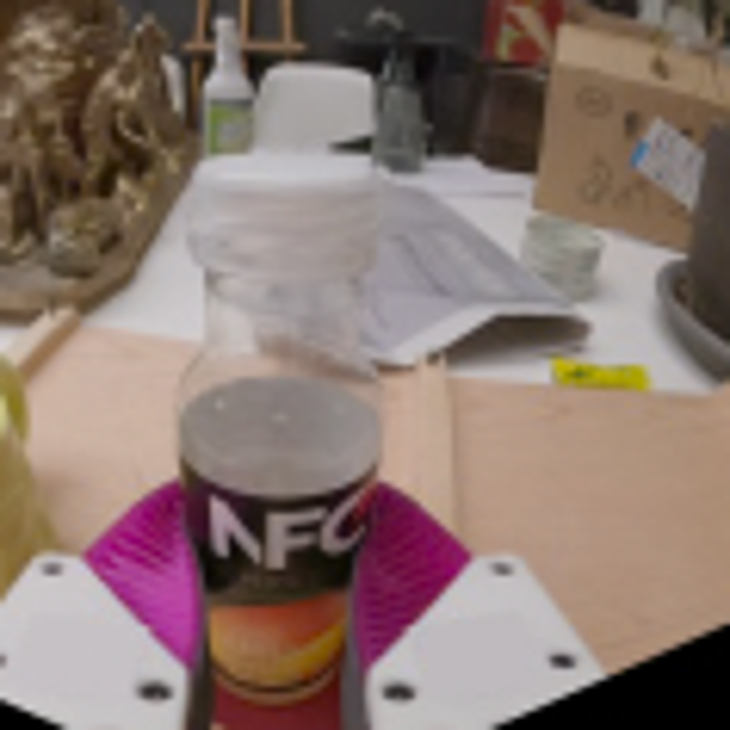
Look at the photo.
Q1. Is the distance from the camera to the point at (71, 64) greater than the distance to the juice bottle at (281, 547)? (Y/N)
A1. Y

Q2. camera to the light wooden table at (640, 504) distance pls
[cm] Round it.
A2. 29 cm

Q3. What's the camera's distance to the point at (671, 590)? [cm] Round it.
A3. 24 cm

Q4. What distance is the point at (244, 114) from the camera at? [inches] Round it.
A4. 24 in

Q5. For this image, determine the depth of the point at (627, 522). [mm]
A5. 279 mm

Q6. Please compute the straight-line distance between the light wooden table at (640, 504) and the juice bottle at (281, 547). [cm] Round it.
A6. 26 cm

